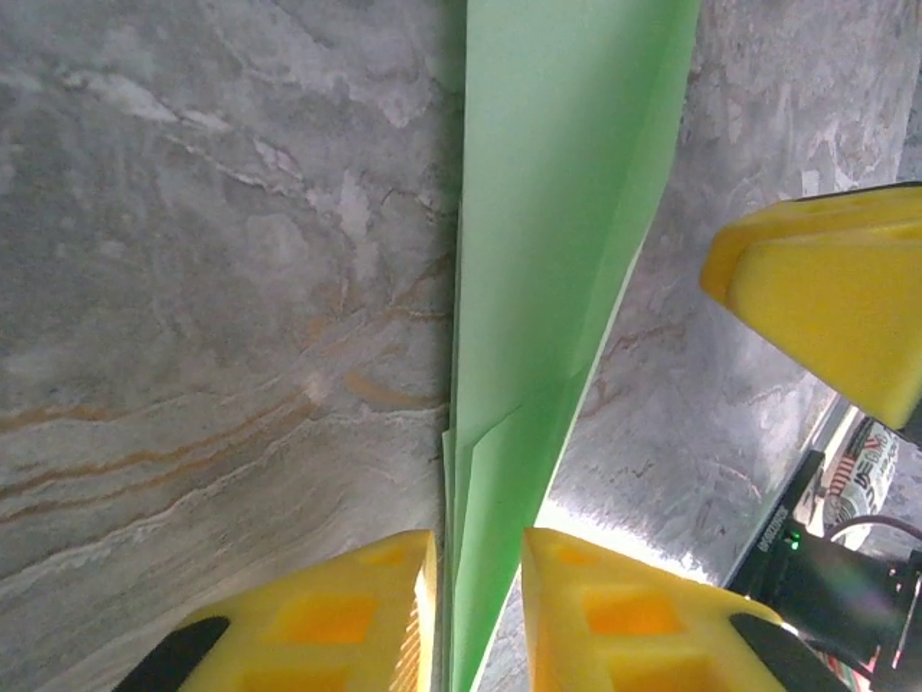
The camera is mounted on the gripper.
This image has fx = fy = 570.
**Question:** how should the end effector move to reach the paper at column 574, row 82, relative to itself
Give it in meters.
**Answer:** right 0.020 metres, then up 0.071 metres, then forward 0.060 metres

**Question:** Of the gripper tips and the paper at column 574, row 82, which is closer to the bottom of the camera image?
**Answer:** the gripper tips

